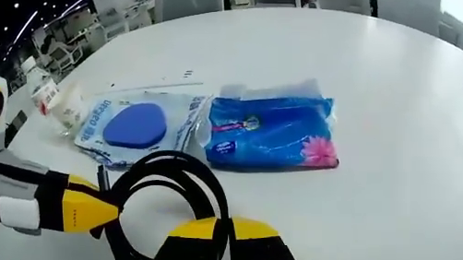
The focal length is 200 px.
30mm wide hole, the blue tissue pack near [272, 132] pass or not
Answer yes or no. No
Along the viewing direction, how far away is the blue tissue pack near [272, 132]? About 184mm.
